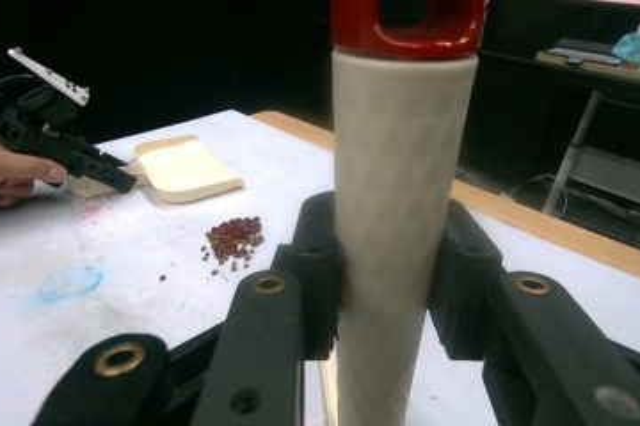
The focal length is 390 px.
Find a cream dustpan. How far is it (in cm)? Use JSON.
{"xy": [176, 167], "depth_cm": 54.3}
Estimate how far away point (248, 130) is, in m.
0.670
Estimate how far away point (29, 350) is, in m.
0.288
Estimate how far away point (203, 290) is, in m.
0.351
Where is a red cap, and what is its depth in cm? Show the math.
Pixel: (447, 38)
Edges: (333, 29), (482, 29)
Apparent size = 482 − 333 = 149 px
Actual size ≈ 2.5 cm
Depth = focal length × actual size / apparent size = 390 × 2.5 / 149 = 6.5 cm
